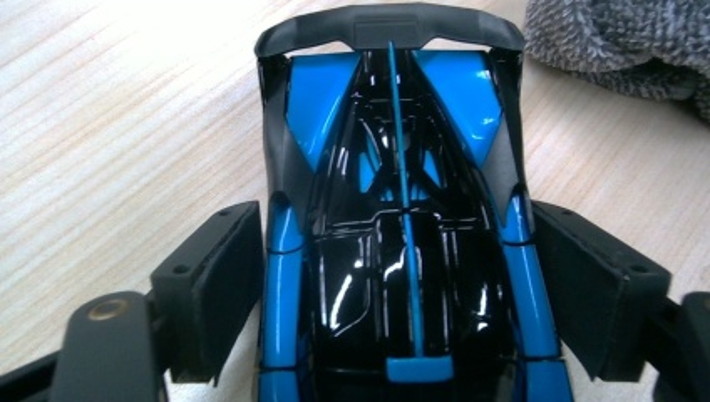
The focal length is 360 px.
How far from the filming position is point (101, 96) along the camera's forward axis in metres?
0.128

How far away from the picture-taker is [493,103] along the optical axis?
3.42 inches

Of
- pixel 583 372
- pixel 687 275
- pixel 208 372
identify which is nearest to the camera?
pixel 208 372

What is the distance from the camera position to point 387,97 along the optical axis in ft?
0.290

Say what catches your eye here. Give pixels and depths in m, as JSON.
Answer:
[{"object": "cloth", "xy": [618, 42], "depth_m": 0.109}]

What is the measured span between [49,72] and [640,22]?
19.4 centimetres

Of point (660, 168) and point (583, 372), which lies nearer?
point (583, 372)

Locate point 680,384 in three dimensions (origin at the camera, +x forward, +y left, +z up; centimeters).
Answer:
(5.4, -4.8, -2.7)

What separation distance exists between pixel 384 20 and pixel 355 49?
0.034 feet

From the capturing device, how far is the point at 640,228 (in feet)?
0.362

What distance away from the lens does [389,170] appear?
8.4 cm

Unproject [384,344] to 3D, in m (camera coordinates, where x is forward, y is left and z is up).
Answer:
(0.072, -0.006, -0.029)

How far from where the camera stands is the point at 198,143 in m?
0.121

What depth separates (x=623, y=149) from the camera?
121 millimetres

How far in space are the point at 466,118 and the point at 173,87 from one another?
4.07 inches

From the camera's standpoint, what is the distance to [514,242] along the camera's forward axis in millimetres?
78

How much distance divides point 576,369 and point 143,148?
0.140 metres

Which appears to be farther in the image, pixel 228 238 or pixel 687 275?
pixel 687 275
